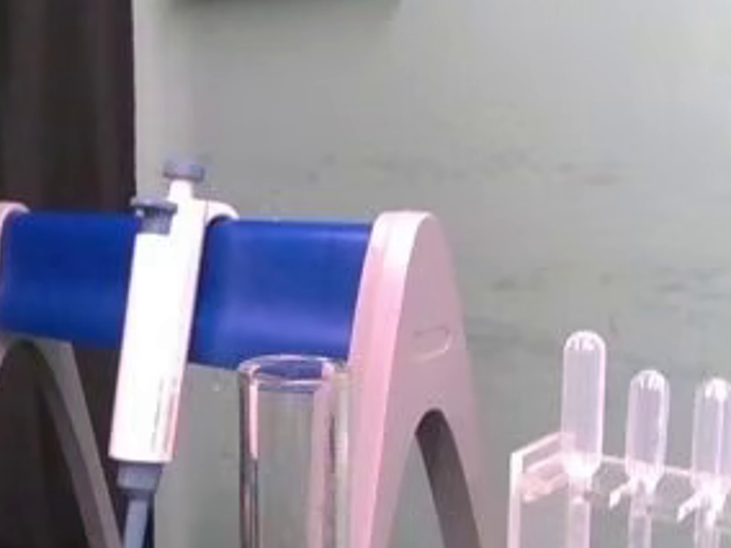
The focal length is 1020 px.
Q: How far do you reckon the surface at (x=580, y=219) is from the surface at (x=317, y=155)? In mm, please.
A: Approximately 239 mm.
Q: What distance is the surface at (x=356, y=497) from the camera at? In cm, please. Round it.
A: I'd estimate 40 cm.
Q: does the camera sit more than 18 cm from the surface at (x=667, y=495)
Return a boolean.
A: True
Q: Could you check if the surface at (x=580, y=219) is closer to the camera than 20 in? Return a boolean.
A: False
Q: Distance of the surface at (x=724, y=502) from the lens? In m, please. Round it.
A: 0.37 m from the camera.
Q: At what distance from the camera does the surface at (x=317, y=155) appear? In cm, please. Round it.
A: It's about 90 cm away.
